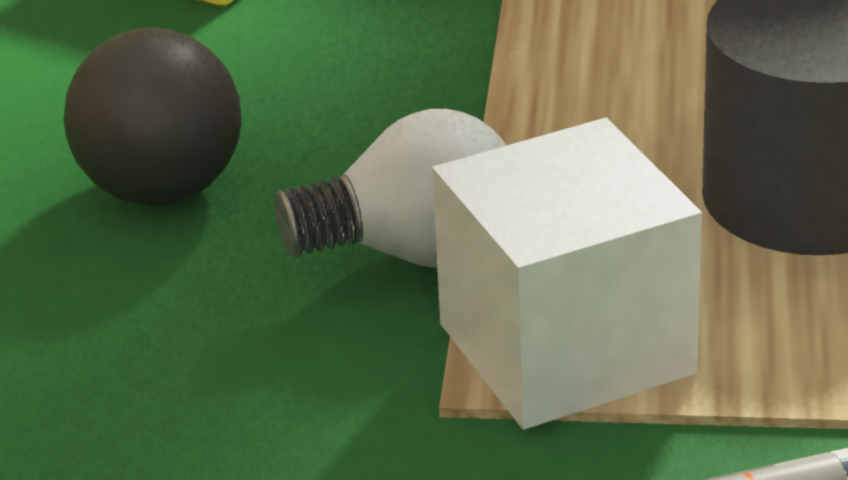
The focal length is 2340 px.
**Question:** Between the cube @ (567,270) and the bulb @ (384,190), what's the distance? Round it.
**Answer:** Looks like 0.07 m.

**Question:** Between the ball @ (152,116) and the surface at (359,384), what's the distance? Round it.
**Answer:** Looks like 0.09 m.

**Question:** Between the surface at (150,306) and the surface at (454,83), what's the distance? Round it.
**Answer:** Looks like 0.12 m.

